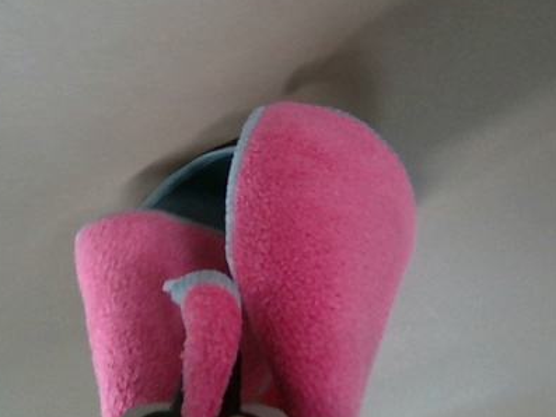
(1) If I'm looking through this camera, how far away is the cloth seen at 318,242 in meters? Answer in JSON.
Solution: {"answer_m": 0.160}
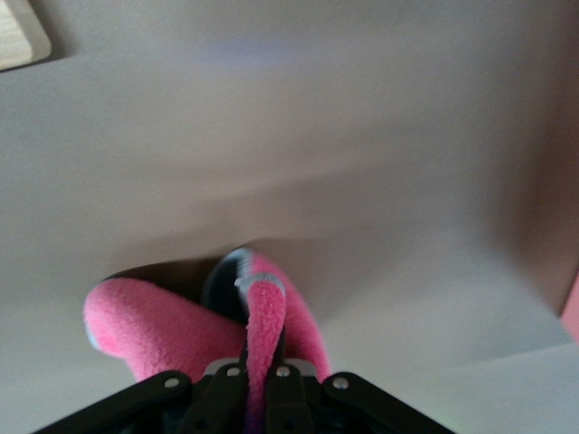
(2) If I'm looking through this camera, how far away is the fuzzy magenta-pink terry cloth seen at 154,326 in meters? Answer in JSON.
Solution: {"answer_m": 0.179}
